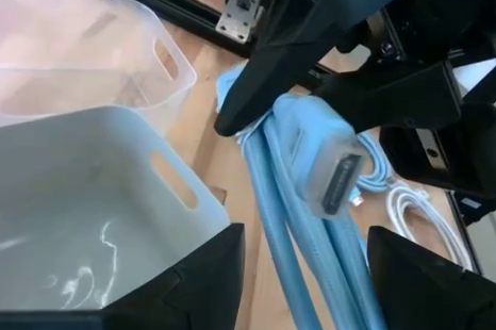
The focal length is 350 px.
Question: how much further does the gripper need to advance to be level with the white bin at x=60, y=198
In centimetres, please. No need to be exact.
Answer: 16 cm

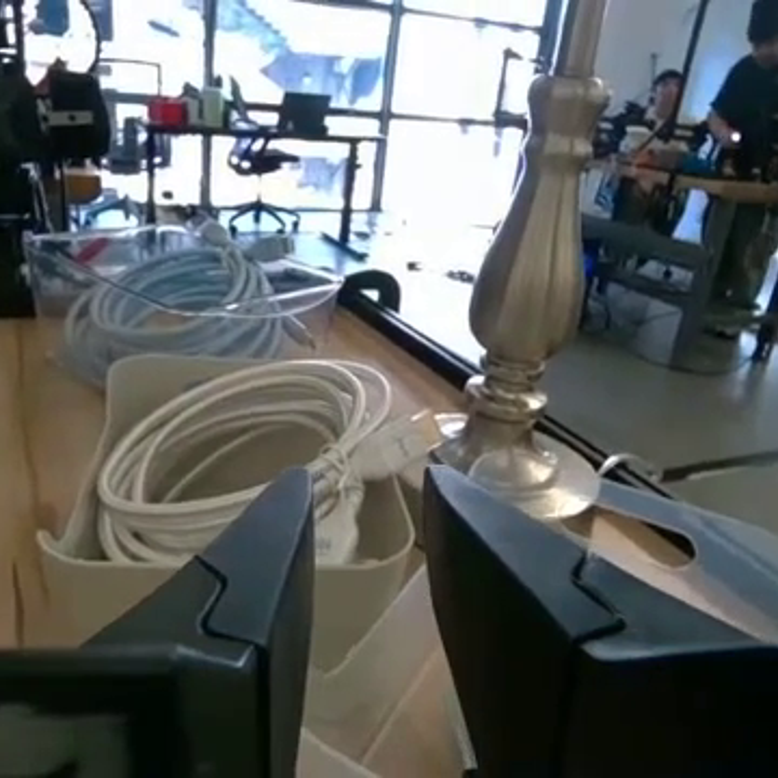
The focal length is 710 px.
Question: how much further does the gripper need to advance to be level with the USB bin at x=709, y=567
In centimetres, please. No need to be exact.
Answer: 16 cm

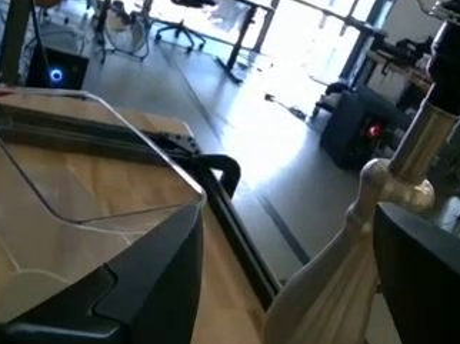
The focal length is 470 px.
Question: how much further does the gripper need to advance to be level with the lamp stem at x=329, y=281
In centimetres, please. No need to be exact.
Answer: 12 cm

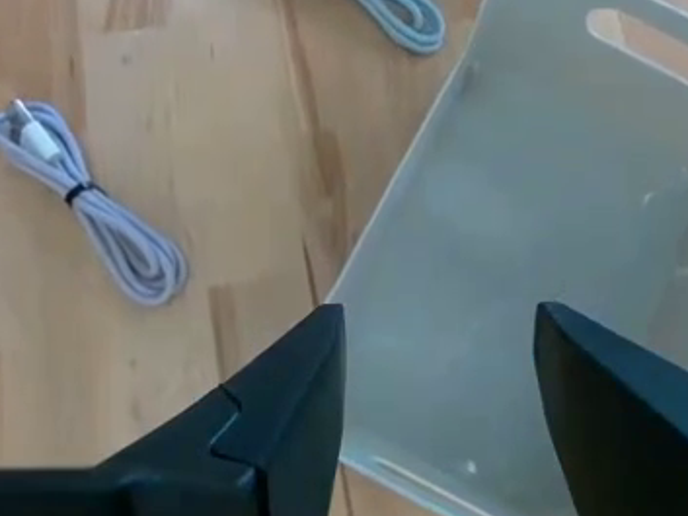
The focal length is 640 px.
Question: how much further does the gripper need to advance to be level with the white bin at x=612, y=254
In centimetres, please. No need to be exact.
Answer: 17 cm

